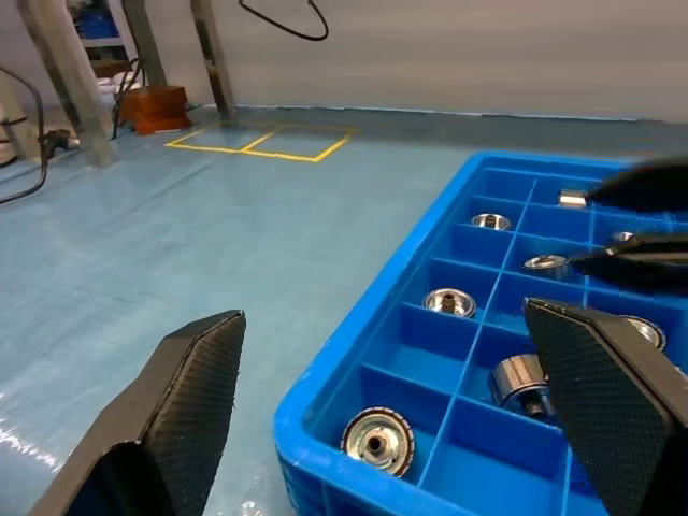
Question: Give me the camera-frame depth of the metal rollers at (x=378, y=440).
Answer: 209 mm

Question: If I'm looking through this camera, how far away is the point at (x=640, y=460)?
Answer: 65 mm

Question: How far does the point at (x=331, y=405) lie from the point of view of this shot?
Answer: 203 mm

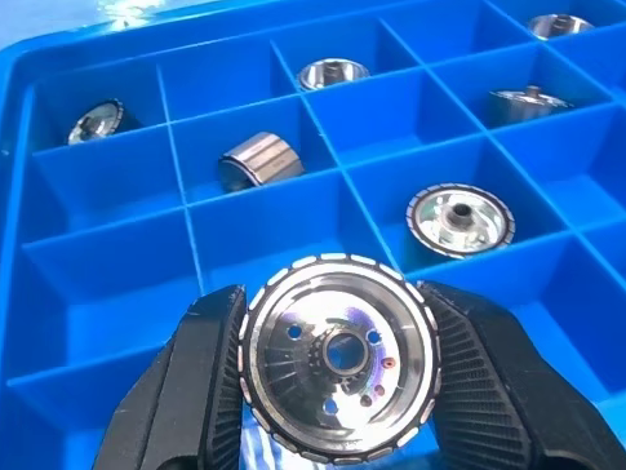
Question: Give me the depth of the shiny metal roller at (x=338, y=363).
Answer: 91 mm

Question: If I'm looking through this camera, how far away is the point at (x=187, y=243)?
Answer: 173 mm

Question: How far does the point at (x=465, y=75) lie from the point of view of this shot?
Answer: 224 mm

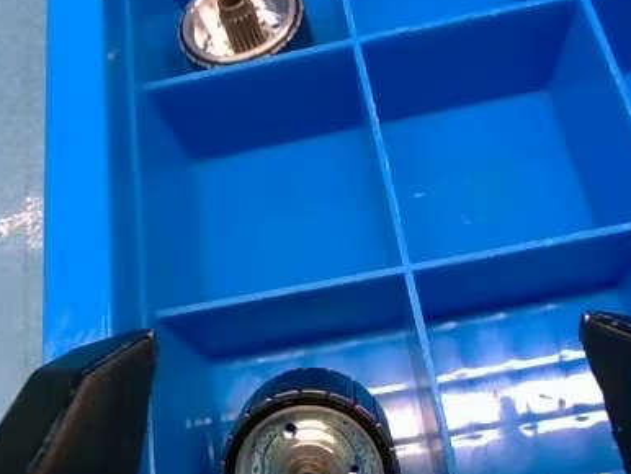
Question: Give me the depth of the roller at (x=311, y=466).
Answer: 120 mm

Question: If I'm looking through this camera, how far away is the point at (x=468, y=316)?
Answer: 157 mm

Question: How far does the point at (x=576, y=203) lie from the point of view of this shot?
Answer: 165 mm

